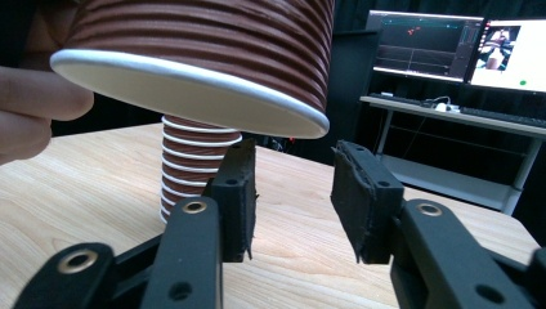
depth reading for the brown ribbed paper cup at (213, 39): 8 centimetres
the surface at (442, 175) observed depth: 166 centimetres
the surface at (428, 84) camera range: 177 centimetres
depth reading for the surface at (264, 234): 32 centimetres
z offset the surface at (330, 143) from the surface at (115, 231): 147 centimetres
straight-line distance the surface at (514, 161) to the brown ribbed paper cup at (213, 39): 207 centimetres
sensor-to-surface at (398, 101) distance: 157 centimetres
